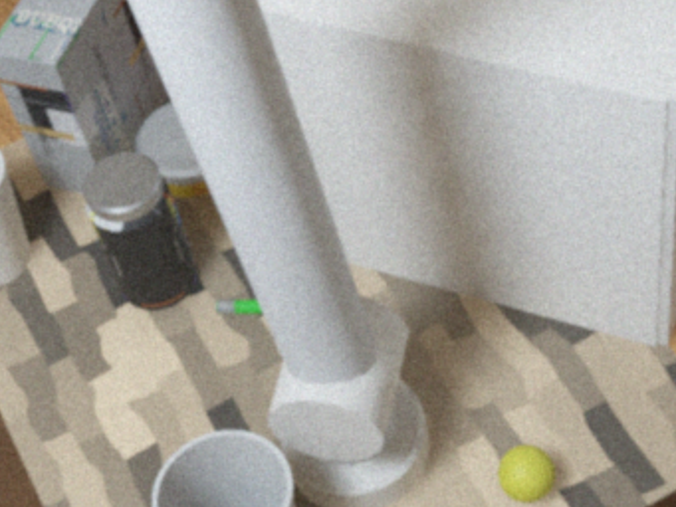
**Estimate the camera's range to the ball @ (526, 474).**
105.7 cm

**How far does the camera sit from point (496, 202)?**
108.5 cm

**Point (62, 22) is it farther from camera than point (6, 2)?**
No

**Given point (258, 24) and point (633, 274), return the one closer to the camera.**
Point (258, 24)

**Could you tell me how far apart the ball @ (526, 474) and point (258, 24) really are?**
41.5 cm

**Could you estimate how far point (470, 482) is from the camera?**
110.1 cm

